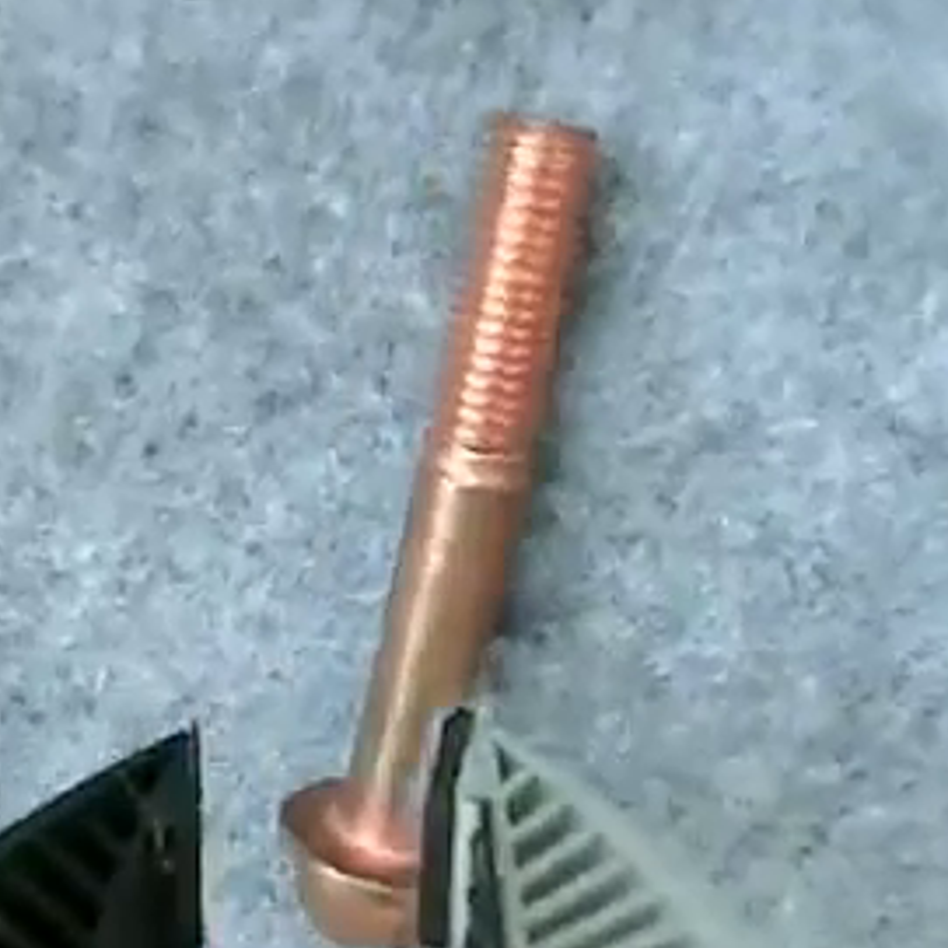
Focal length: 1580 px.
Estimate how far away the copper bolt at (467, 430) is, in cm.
14.4
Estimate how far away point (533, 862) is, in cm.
10.6
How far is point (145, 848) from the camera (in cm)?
11.3
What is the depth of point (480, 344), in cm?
13.3
